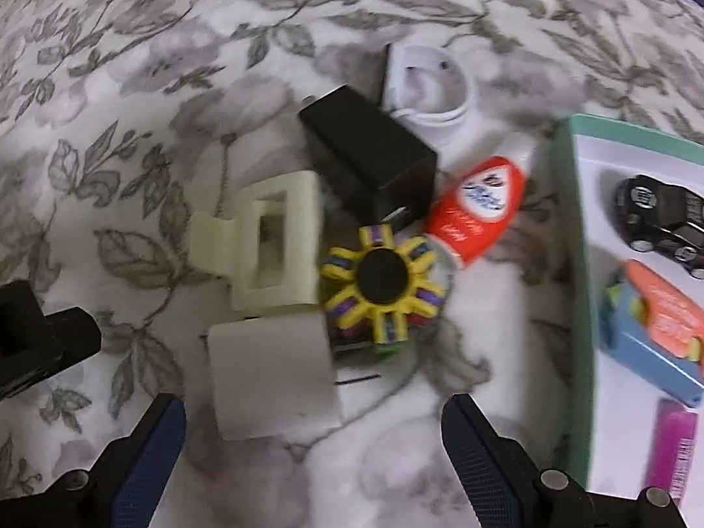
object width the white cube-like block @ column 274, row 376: 41 mm.
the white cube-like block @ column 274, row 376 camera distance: 129 mm.
